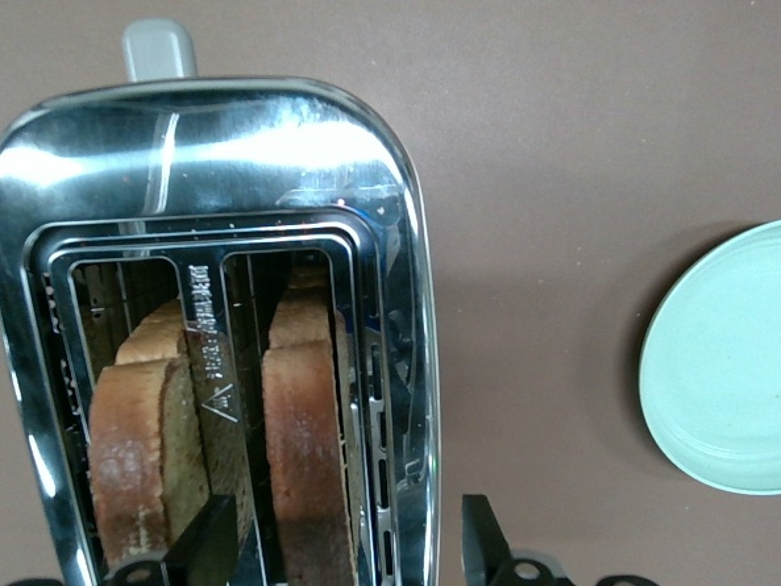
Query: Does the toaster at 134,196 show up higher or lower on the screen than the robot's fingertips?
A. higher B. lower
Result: A.
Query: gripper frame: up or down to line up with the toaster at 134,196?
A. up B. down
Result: A.
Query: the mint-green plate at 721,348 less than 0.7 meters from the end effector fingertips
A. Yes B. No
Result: A.
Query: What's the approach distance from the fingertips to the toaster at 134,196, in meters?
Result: 0.006 meters
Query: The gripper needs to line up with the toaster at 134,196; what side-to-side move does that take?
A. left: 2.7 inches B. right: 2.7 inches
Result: A.
